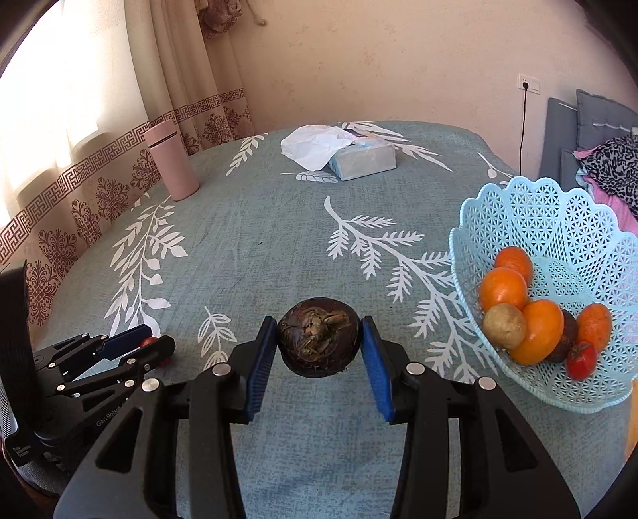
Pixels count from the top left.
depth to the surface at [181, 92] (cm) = 56.1
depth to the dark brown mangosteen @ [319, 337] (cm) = 10.3
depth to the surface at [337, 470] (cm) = 10.3
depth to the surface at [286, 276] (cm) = 22.6
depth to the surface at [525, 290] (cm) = 11.5
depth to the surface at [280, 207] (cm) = 31.3
